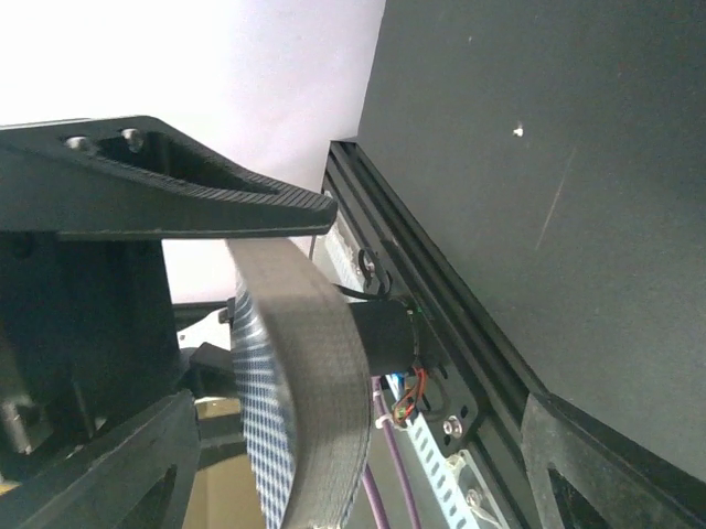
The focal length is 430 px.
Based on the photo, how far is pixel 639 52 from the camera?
0.189 metres

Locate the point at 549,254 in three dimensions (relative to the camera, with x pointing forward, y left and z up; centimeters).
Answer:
(24.1, -11.3, 0.7)

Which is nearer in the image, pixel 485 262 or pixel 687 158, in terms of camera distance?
pixel 687 158

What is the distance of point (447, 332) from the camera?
0.329m

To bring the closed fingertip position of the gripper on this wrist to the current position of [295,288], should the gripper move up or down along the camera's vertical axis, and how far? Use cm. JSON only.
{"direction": "up", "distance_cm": 2.9}

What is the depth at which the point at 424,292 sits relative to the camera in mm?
358

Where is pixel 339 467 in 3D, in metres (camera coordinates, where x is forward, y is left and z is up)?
(0.085, 0.002, -0.040)

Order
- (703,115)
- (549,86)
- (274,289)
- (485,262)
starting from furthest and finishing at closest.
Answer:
(485,262), (549,86), (703,115), (274,289)

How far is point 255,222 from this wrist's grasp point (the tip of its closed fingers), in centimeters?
5.0

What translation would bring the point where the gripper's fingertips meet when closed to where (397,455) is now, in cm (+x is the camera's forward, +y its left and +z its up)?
(31.1, -4.4, -14.6)

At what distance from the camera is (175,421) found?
0.274 feet

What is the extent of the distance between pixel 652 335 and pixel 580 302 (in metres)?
0.039

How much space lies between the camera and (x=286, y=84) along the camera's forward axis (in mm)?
512

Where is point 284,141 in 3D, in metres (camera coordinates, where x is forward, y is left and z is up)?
(0.558, 0.083, 0.161)

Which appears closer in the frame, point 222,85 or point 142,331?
point 142,331

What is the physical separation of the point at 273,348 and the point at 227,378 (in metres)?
0.094

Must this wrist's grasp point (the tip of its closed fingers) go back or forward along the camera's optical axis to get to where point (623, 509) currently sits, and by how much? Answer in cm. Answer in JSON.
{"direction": "back", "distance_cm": 3.5}

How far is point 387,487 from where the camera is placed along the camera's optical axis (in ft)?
1.429

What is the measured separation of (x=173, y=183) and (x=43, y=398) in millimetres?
71

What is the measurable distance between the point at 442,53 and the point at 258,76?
248 mm

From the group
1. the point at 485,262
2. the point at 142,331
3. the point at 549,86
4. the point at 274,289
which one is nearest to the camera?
the point at 274,289

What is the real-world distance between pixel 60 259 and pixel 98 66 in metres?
0.430

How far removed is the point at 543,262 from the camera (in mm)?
245

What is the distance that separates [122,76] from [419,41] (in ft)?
1.032

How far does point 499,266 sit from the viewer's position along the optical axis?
0.281 meters

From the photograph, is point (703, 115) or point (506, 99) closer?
point (703, 115)

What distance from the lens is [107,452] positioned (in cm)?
6.5
